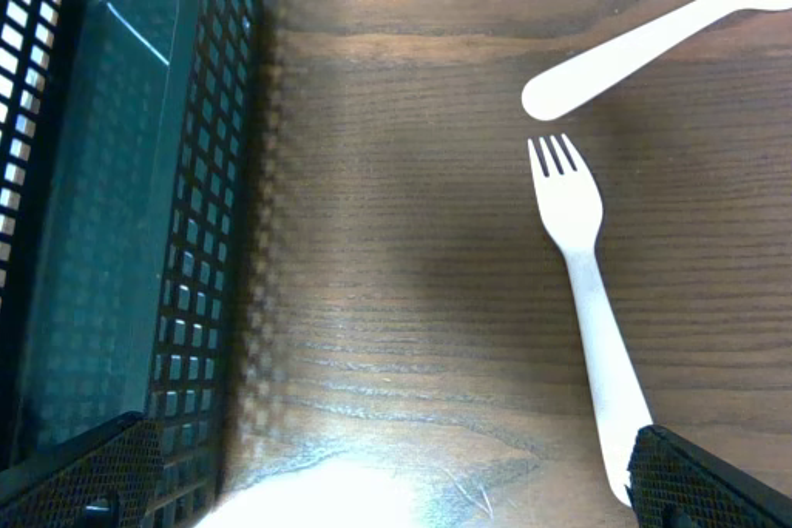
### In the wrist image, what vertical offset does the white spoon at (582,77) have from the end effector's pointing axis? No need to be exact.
Up by 0.06 metres

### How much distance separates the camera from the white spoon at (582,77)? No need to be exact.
0.23 metres

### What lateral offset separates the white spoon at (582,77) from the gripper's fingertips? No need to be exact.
Right by 0.09 metres

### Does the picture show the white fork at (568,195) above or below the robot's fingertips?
Above

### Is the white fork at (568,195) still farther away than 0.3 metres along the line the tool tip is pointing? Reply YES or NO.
NO

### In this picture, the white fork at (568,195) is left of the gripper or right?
Right

